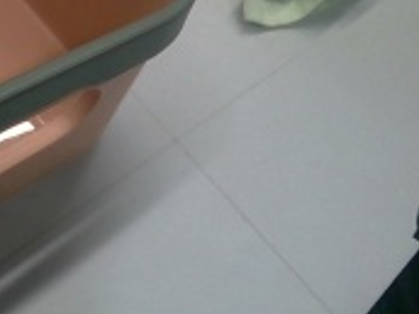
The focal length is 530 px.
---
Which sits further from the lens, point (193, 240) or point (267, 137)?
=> Point (267, 137)
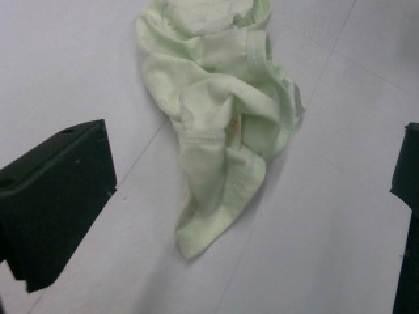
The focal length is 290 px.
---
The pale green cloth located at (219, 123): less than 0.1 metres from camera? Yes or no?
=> No
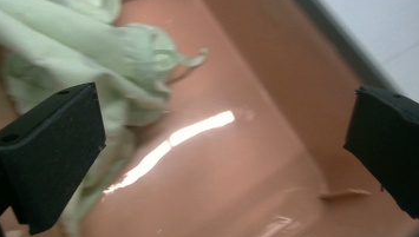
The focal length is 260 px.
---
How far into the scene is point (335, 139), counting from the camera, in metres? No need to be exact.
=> 0.18 metres
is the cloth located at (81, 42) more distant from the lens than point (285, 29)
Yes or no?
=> No
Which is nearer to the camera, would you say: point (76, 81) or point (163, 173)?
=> Point (76, 81)
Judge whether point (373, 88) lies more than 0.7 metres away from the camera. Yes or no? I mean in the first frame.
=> No
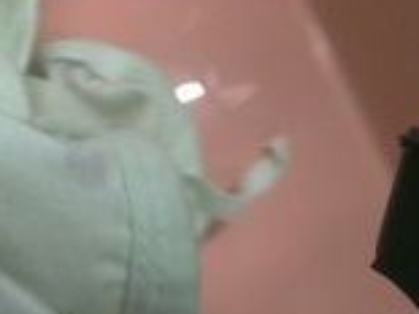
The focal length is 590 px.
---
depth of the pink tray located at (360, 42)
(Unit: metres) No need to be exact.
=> 0.18 metres
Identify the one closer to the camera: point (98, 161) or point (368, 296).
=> Point (98, 161)
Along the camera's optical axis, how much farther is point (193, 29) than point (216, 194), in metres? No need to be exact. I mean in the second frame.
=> 0.03 metres
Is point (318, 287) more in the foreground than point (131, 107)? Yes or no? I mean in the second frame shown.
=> Yes
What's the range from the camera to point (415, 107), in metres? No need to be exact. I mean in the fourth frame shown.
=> 0.17 metres
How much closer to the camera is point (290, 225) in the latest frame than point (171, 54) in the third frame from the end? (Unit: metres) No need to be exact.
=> 0.04 metres
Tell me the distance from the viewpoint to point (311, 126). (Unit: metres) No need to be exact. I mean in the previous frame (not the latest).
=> 0.19 metres
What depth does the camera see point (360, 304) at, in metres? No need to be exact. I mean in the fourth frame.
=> 0.17 metres
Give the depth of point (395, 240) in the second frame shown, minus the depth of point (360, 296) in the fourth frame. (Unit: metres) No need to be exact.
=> 0.03 metres
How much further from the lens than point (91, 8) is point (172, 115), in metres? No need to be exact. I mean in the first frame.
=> 0.03 metres
